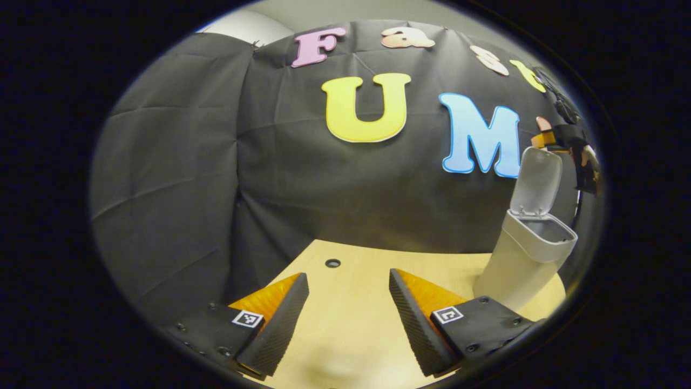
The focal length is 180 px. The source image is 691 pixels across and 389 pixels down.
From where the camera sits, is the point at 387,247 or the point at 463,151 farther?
the point at 387,247

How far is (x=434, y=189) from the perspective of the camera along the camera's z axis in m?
0.571

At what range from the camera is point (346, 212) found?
0.696 m

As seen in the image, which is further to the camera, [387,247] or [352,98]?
[387,247]

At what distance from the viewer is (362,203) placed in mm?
667

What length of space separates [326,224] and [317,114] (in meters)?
0.535

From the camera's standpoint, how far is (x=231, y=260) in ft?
2.565

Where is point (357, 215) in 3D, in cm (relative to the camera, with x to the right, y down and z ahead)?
(4.6, 7.6, 68.7)

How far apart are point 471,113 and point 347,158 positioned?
0.546 metres

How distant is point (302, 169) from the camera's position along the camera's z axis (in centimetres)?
70.3

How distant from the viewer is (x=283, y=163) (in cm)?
72.2

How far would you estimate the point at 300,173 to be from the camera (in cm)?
71.0

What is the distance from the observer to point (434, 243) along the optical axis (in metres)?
0.625

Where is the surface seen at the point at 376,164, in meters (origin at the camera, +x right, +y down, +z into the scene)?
(0.112, -0.144, 0.615)

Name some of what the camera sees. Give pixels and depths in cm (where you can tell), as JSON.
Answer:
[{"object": "garbage bin", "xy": [518, 265]}, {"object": "wooden desktop", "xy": [351, 324], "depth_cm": 34.5}]

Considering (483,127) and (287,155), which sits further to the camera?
(287,155)

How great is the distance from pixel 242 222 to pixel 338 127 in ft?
2.539

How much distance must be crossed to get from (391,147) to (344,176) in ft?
0.720
